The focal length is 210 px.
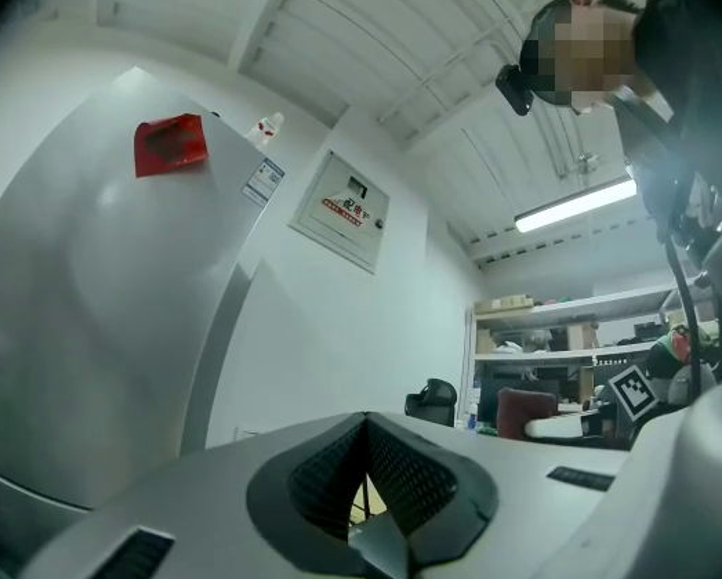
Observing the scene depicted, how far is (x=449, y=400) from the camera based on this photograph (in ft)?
3.87

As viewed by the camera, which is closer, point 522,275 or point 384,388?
point 384,388

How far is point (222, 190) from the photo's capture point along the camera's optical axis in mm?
378

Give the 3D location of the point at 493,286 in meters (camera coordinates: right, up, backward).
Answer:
(1.799, 0.059, -2.545)

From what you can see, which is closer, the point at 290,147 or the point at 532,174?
the point at 290,147

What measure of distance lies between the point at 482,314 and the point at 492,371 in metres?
0.81

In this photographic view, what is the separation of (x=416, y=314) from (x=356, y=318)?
1.440ft

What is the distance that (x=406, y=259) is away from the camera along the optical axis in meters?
1.25

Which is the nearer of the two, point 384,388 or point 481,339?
point 384,388

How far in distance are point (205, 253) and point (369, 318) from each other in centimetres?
74.7

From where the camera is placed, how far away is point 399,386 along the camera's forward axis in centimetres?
101.3

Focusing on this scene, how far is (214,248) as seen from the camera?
0.36 m

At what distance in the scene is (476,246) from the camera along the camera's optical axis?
2435mm

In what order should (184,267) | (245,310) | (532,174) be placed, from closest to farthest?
(184,267) < (245,310) < (532,174)

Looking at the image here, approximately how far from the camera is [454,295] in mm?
1995

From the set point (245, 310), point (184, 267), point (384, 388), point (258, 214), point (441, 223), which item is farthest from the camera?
point (441, 223)

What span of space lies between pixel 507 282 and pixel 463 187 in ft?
4.61

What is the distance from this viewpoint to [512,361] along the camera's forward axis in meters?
1.70

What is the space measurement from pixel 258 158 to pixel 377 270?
749mm

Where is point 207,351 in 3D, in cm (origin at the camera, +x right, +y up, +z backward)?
(-49.0, -19.1, -56.3)

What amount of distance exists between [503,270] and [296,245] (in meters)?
2.77

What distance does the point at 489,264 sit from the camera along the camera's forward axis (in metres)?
2.71

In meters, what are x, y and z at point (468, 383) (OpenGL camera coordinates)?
(1.039, -0.897, -1.747)
